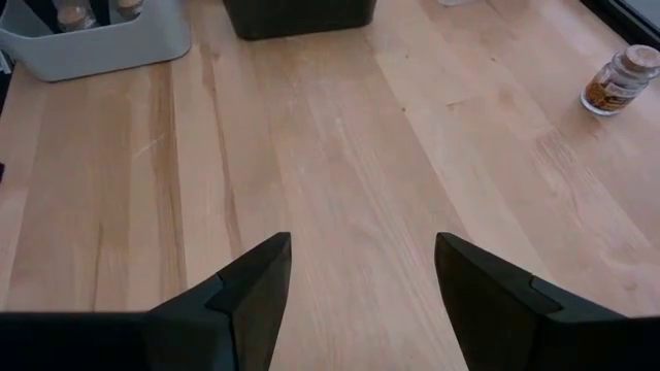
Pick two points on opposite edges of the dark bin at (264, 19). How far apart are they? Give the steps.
Real size: about 17.0 cm
Edges: (231, 20), (370, 20)
Size in pixels = 370 - 231 = 139 px
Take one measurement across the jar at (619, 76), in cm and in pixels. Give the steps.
Real size: about 4.0 cm
Edges: (607, 64), (637, 94)
Size in pixels = sqrt((637 - 607)^2 + (94 - 64)^2) = 42 px
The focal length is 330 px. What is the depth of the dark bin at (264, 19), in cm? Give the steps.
Depth = focal length * real size / size in pixels = 330 * 17.0 / 139 = 40.4 cm
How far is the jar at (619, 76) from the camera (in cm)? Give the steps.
Depth = focal length * real size / size in pixels = 330 * 4.0 / 42 = 31.4 cm
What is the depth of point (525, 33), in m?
0.41
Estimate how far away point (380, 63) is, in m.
0.39
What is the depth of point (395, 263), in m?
0.27
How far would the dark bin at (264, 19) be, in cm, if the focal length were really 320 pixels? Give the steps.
Depth = focal length * real size / size in pixels = 320 * 17.0 / 139 = 39.1 cm
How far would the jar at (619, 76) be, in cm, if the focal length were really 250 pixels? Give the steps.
Depth = focal length * real size / size in pixels = 250 * 4.0 / 42 = 23.8 cm
